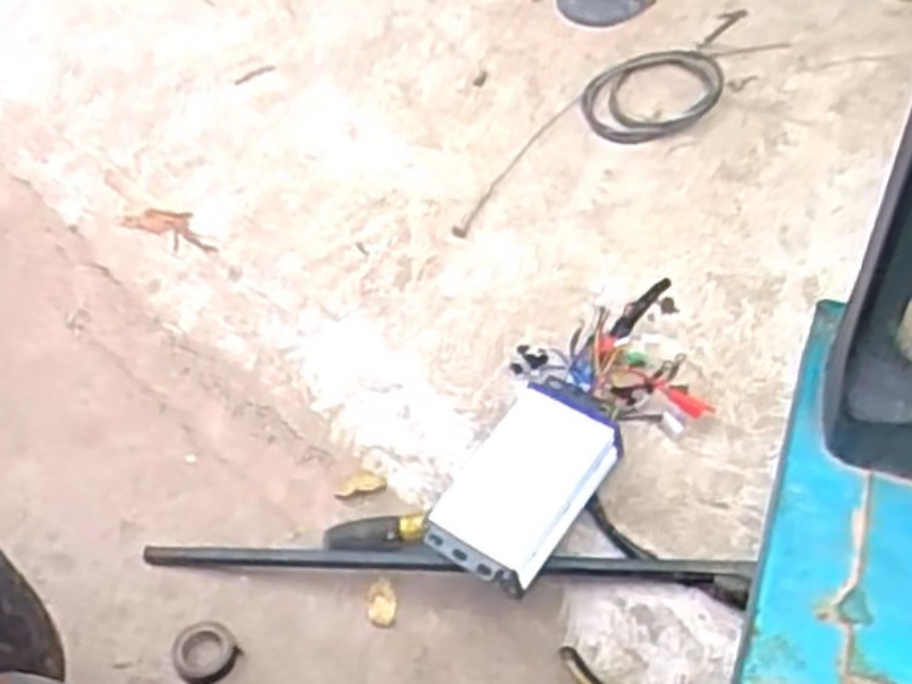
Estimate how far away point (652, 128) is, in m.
1.135
